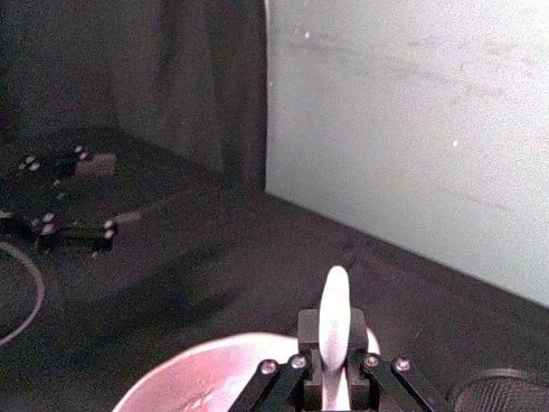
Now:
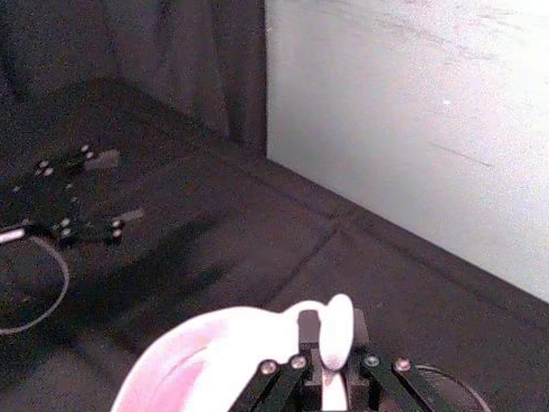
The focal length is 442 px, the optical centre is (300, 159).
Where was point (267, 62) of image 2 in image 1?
[267, 115]
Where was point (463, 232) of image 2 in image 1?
hidden
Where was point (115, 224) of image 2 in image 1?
[107, 225]
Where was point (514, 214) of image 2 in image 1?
[535, 261]
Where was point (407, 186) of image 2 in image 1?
[416, 238]
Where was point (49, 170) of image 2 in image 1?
[36, 165]
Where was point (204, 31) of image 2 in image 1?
[205, 81]
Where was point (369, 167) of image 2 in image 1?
[374, 220]
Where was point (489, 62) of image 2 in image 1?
[496, 98]
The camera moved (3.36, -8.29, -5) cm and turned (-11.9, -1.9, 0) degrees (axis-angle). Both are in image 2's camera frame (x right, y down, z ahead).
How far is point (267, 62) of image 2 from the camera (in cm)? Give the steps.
Match in image 1: (267, 115)
Lens distortion: small
Without the rotation = (267, 115) rotated by (11.9, 1.9, 0) degrees = (281, 19)
Disparity in y = 19 − 62 = -43 px
Pixels from centre = 19 − 159 = -140 px
Depth = (focal length × move down − pixels from centre × move ahead) ÷ disparity = (442 × (-8.29) − (-140) × (-5)) ÷ (-43) = (-3664.18 − 700) ÷ (-43) = -4364.18 ÷ (-43) = 101.5 cm
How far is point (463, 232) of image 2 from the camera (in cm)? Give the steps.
Match in image 1: hidden, so can't triangulate
Depth by eye ≈ 89.7 cm
